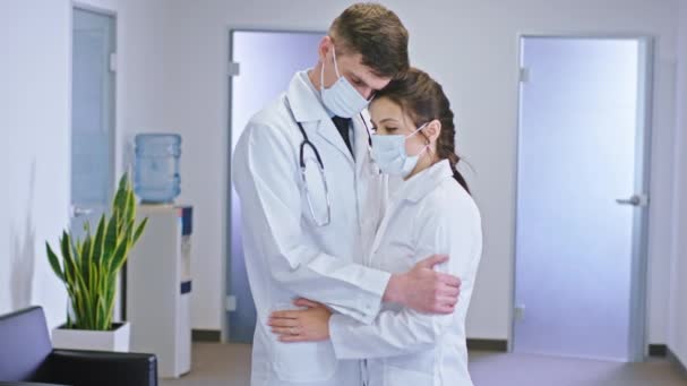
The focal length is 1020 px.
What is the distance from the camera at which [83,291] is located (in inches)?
165

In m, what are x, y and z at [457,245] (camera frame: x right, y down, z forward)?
(0.23, 0.10, 2.04)

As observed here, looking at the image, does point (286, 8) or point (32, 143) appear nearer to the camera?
point (32, 143)

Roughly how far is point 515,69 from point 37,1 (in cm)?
290

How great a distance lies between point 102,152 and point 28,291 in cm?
113

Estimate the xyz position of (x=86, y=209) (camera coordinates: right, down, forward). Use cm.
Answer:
(-122, 8, 483)

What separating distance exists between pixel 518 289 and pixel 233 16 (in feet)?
7.73

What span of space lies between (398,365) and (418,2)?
13.7 feet

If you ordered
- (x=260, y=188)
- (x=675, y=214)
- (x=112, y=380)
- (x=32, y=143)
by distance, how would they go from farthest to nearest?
1. (x=675, y=214)
2. (x=32, y=143)
3. (x=112, y=380)
4. (x=260, y=188)

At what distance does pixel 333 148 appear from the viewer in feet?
7.18

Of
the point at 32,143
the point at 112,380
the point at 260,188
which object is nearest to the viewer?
the point at 260,188

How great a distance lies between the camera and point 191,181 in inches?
239

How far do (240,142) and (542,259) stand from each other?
14.1ft

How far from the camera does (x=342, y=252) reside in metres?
2.17

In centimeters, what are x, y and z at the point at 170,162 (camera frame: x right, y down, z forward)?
(-95, -17, 559)

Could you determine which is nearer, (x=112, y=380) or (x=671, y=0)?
(x=112, y=380)

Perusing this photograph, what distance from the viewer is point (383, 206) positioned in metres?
2.33

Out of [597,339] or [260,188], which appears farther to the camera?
[597,339]

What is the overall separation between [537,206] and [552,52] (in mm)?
918

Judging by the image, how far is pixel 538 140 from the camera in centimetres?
608

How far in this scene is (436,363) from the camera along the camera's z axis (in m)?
2.08

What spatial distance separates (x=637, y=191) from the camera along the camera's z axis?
602 centimetres

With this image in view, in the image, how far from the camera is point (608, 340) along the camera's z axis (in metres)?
6.09
